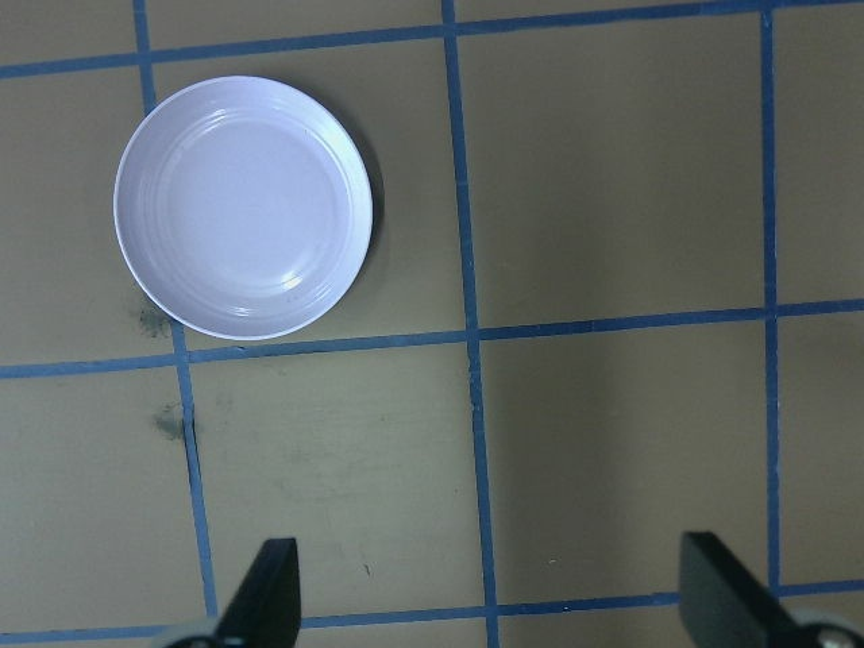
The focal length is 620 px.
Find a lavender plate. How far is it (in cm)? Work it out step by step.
Location: (243, 204)
Edges: (243, 76), (243, 340)
Apparent span = 340 − 76 = 264 px
Physical span ≈ 20.0 cm
Depth = focal length × physical span ÷ apparent span = 620 × 20.0 ÷ 264 = 47.0 cm
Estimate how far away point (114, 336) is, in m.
0.513
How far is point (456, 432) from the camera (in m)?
0.516
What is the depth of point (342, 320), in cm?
50.8
